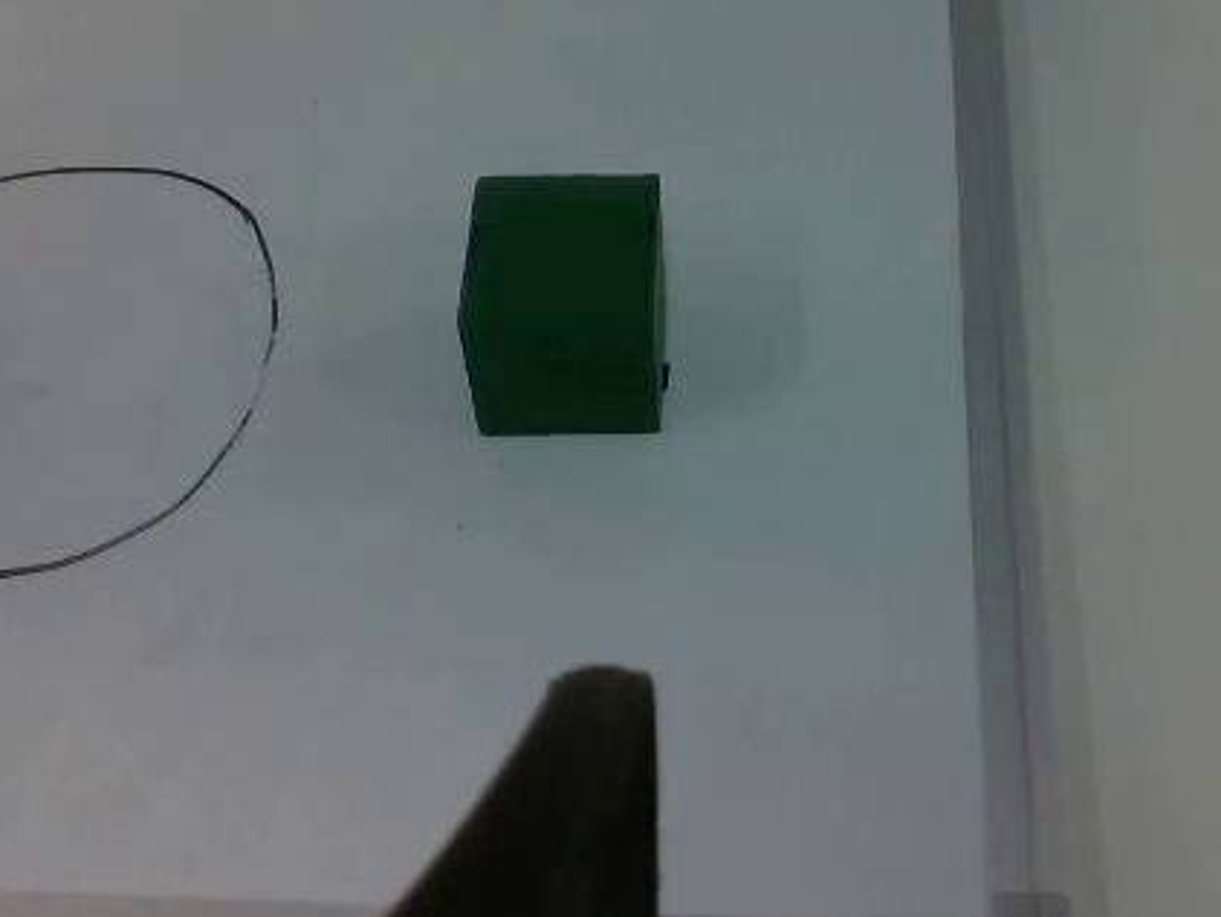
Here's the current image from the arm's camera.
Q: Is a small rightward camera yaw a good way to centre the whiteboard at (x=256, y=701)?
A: no
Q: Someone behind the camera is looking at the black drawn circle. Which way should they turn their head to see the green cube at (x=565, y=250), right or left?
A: right
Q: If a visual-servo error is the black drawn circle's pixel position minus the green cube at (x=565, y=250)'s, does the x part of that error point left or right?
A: left
